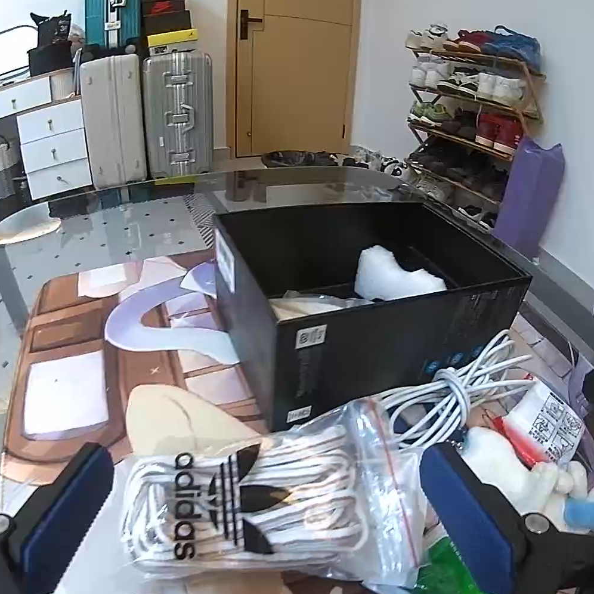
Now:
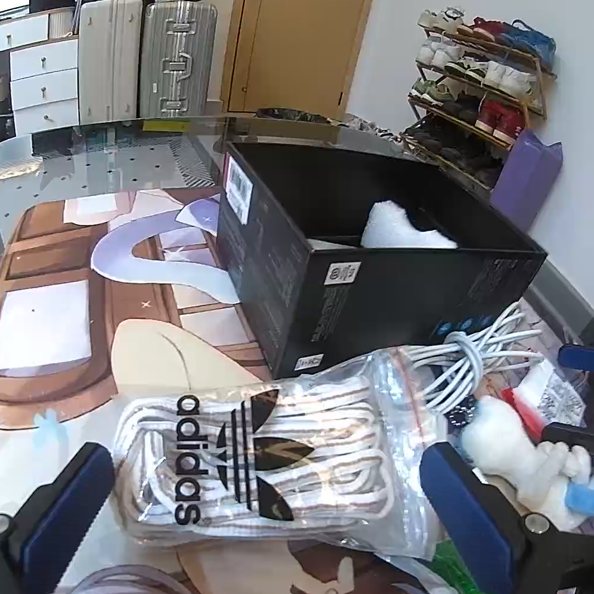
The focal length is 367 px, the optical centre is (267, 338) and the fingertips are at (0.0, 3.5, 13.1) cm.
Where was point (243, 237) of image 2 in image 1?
[233, 304]
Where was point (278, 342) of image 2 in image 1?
[268, 399]
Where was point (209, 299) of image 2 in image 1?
[211, 361]
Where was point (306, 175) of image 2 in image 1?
[292, 234]
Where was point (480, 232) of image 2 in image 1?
[469, 264]
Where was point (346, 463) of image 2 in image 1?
[320, 504]
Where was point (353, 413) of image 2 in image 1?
[327, 459]
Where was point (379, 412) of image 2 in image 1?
[355, 457]
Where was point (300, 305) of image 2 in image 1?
[278, 368]
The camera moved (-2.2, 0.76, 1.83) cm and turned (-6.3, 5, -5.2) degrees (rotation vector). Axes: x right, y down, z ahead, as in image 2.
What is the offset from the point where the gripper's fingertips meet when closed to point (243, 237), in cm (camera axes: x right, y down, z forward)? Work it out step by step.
Same point in image 1: (233, 304)
Lens distortion: small
Without the rotation = (233, 304) rotated by (6.3, -5, 5.2) degrees = (205, 258)
Shift in x = 205 − 243 = -38 px
Pixels from centre = 205 − 267 = -62 px
Depth = (focal length × move right − pixels from centre × move ahead) ÷ shift = (367 × (-2.2) − (-62) × 1.83) ÷ (-38) = (-807.4 − (-113.46)) ÷ (-38) = -693.94 ÷ (-38) = 18.3 cm
Right of the camera ≈ -1.3 cm
Down from the camera ≈ -5.2 cm
From the fingertips = (right, down, depth) − fingertips = (-1.3, -5.2, 18.3) − (0.0, 3.5, 13.1) = (-1.3, -8.7, 5.2) cm
Between the fingers? no
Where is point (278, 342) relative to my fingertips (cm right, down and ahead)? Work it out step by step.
Same point in image 1: (268, 399)
Lens distortion: small
Without the rotation = (268, 399) rotated by (6.3, -5, 5.2) degrees = (232, 357)
Shift in x = 232 − 278 = -46 px
Pixels from centre = 232 − 267 = -35 px
Depth = (focal length × move right − pixels from centre × move ahead) ÷ shift = (367 × (-2.2) − (-35) × 1.83) ÷ (-46) = (-807.4 − (-64.05)) ÷ (-46) = -743.35 ÷ (-46) = 16.2 cm
Right of the camera = (x − centre x) × depth ÷ focal length = (278 − 267) × 16.2 ÷ 367 = 0.5 cm
Down from the camera = (y − centre y) × depth ÷ focal length = (342 − 338) × 16.2 ÷ 367 = 0.2 cm
From the fingertips = (right, down, depth) − fingertips = (0.5, 0.2, 16.2) − (0.0, 3.5, 13.1) = (0.5, -3.3, 3.1) cm
Between the fingers? no
